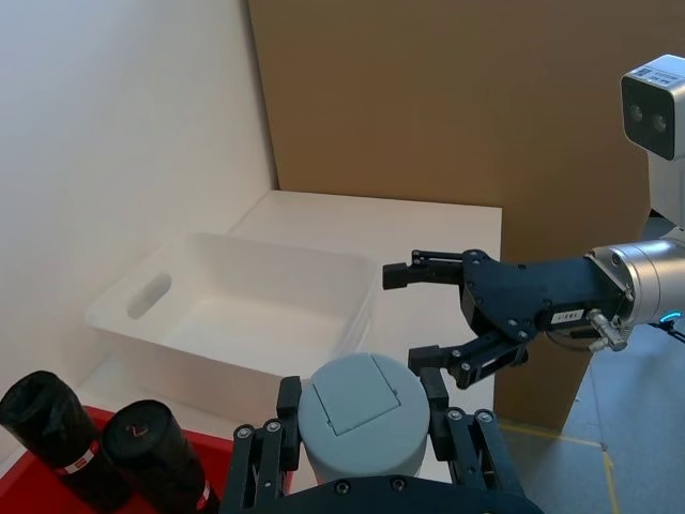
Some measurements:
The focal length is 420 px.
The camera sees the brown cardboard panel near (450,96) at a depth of 0.720m.
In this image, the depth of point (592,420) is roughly 1.162m.
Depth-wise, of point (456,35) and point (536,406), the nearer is point (456,35).
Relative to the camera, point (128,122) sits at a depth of 0.548m.
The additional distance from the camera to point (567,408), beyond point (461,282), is 0.727m.
